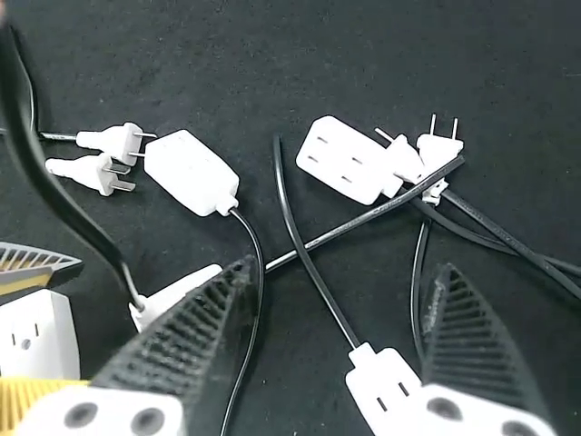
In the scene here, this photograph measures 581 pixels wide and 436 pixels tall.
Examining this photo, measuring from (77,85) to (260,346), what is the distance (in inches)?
8.06

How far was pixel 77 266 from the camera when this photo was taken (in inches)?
7.57

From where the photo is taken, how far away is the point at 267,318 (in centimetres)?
21.6

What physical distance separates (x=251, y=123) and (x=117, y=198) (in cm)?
9.1

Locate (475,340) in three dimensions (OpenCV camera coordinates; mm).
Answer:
(45, 30, 97)

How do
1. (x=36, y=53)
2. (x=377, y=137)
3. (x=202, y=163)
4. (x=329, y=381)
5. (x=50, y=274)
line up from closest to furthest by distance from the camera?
(x=50, y=274)
(x=329, y=381)
(x=202, y=163)
(x=377, y=137)
(x=36, y=53)

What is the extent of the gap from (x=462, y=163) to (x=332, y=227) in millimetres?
82

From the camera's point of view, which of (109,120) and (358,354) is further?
(109,120)

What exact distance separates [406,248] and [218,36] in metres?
0.184

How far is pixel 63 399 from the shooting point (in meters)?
0.075

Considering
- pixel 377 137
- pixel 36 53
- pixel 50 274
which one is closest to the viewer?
pixel 50 274

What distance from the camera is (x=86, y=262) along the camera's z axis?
233mm

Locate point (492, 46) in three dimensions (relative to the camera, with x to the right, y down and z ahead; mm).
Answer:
(130, -104, 260)

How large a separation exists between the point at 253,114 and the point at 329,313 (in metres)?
0.128

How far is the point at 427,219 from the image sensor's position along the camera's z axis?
0.742ft

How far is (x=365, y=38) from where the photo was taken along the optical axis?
0.881 feet

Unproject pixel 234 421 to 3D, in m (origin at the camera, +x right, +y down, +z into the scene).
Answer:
(-0.025, 0.102, 0.201)

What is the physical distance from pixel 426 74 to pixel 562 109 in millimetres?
81

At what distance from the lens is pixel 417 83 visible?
0.837 feet

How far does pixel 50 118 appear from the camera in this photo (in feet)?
0.870

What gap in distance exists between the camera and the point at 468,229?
0.734 ft

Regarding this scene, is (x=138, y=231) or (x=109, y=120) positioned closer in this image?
(x=138, y=231)

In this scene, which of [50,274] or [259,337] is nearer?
[50,274]
